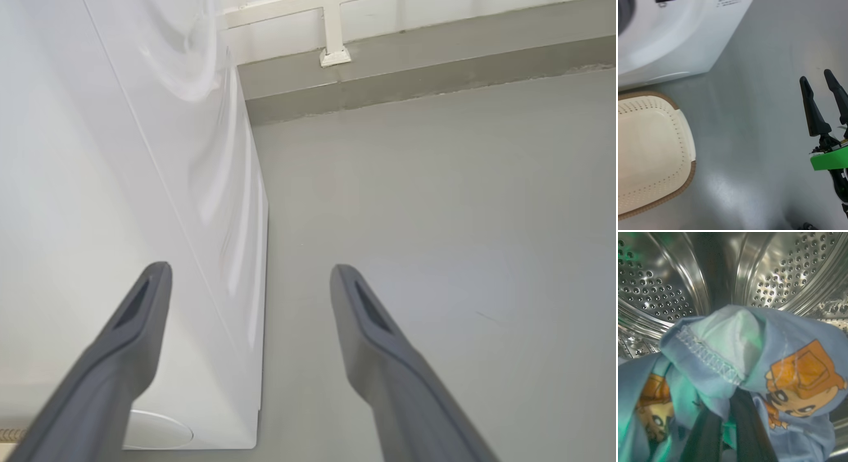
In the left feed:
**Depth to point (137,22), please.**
224 mm

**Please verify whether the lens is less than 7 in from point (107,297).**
no

